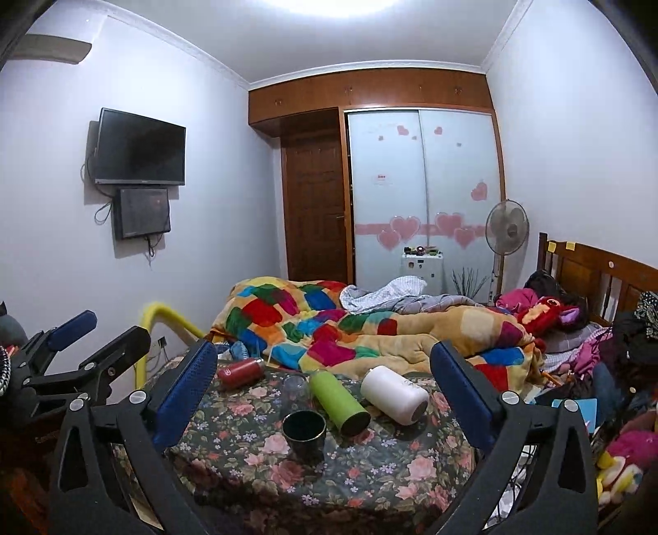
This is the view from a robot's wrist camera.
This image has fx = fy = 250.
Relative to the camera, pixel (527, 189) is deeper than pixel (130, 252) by 24cm.
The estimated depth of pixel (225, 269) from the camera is 215cm.
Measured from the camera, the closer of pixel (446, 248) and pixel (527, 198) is pixel (527, 198).
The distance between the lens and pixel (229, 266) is 221cm.
